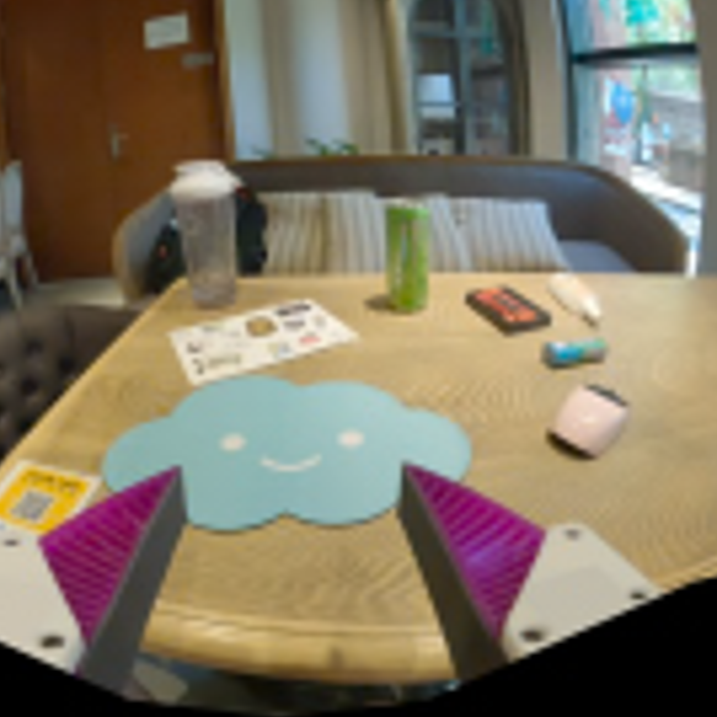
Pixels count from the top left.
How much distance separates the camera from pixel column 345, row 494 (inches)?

14.1 in

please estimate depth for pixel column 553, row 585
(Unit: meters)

0.085 m

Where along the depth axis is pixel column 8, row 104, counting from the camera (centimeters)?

238.4 cm

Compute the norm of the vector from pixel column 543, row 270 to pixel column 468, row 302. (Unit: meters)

0.752 m

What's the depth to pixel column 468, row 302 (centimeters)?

67.2 cm

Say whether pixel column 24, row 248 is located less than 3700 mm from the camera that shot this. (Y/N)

Y

